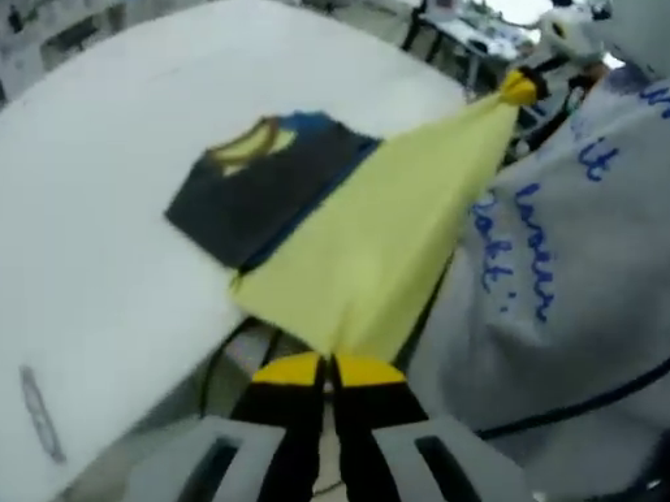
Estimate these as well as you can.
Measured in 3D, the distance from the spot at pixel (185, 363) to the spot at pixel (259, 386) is 233 millimetres.
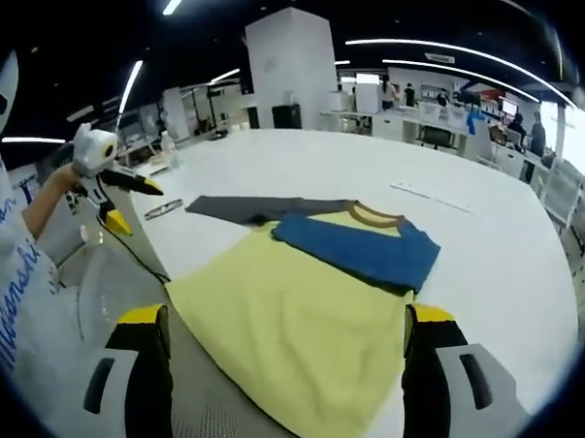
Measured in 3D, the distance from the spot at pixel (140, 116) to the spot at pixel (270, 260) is 6169 millimetres.
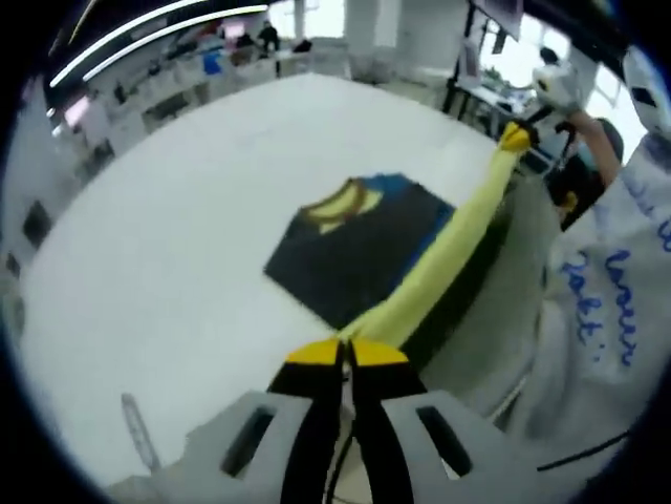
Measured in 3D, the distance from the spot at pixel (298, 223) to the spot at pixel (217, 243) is 143 millimetres.
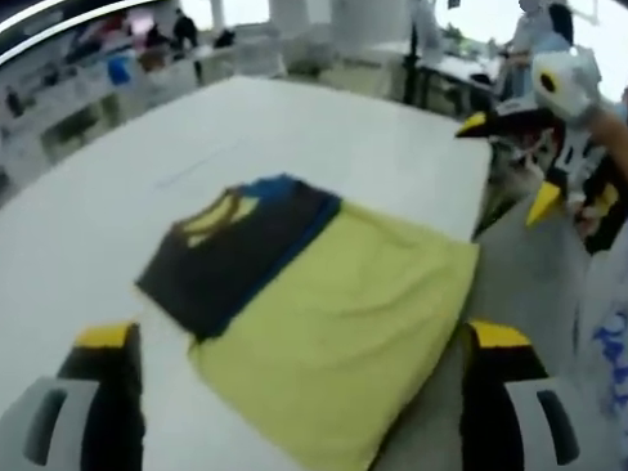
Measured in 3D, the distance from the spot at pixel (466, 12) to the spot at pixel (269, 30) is 2915 millimetres.
